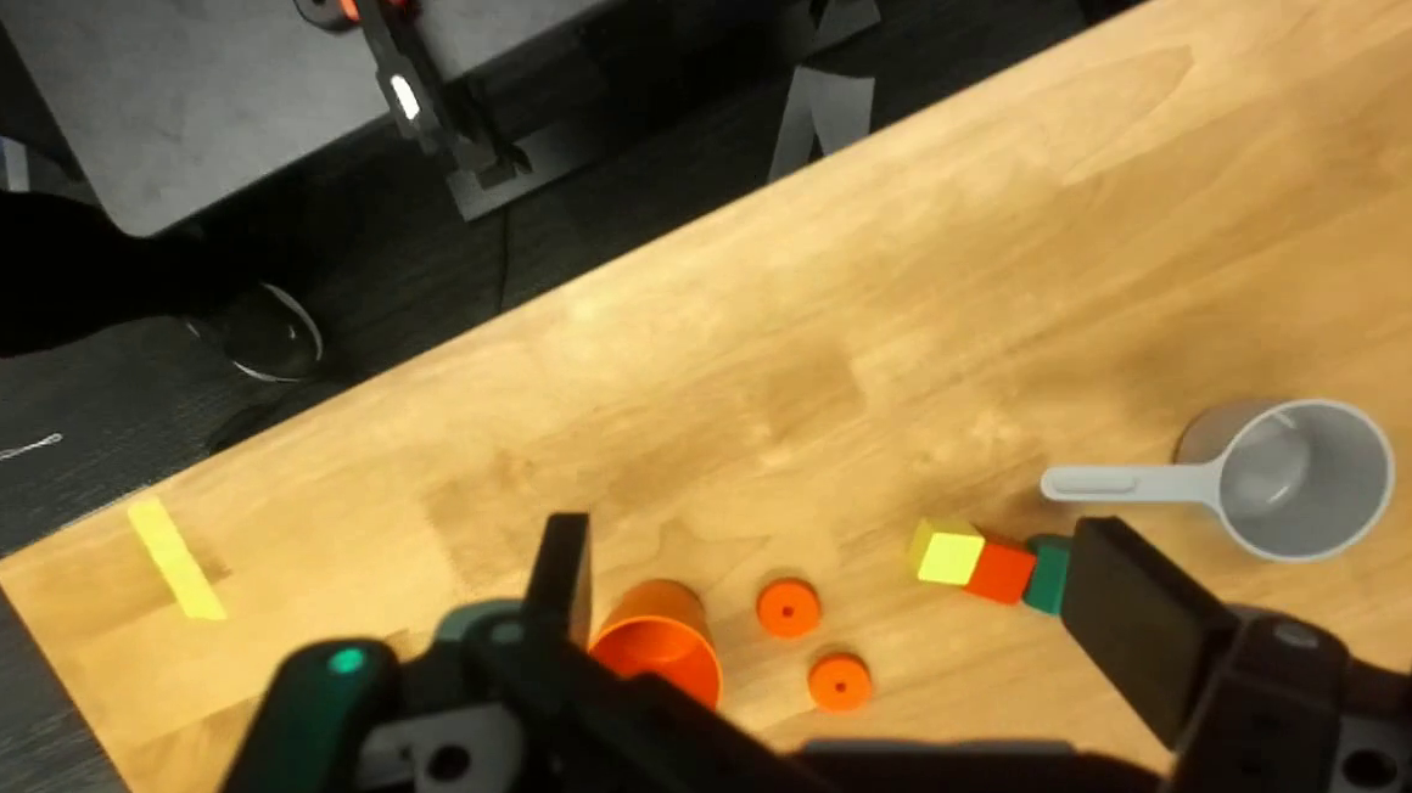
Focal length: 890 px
Is the yellow block at [946, 545] more than 2 cm wide from edge to edge? Write 1 for yes and 0 for no.
Answer:
1
Moving the orange cup toward the green block at [1049, 545]: is that a move to the left or to the right in this view?
Answer:
right
The yellow block at [946, 545] is where the orange cup has to end up. Which way does it move, left or right?
Answer:
right
